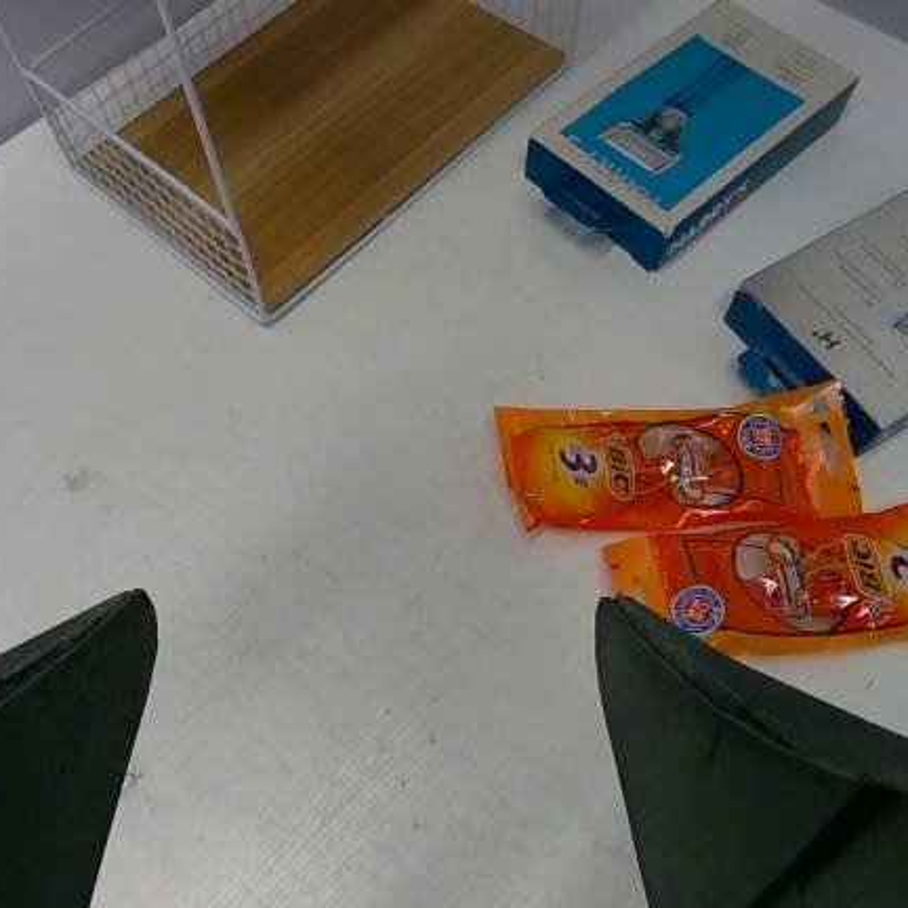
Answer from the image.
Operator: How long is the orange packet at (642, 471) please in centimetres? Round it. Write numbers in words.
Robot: Eighteen centimetres.
